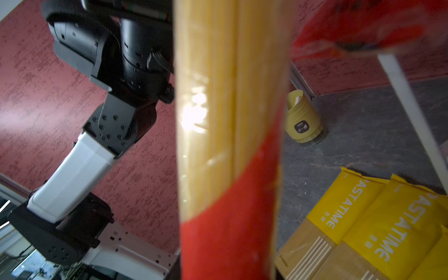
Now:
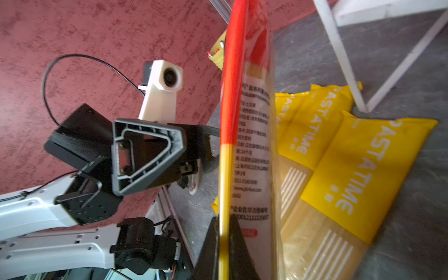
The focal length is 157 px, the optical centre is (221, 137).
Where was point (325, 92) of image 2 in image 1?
[415, 193]
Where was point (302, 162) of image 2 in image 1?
[383, 271]
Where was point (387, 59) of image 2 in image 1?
out of view
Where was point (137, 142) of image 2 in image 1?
moved
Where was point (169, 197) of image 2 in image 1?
hidden
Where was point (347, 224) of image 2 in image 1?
out of view
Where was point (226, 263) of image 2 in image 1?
moved
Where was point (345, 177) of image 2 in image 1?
out of view
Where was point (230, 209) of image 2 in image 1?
moved
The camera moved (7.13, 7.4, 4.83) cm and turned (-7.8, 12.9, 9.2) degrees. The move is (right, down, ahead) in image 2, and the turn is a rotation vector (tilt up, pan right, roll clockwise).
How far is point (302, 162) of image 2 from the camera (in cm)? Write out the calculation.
Same point in image 1: (383, 271)
Lens distortion: small, but non-square pixels can throw off triangulation
Estimated depth ≈ 25.6 cm
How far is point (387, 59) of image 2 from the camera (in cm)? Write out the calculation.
Same point in image 1: out of view, so can't triangulate
Estimated depth ≈ 26.0 cm
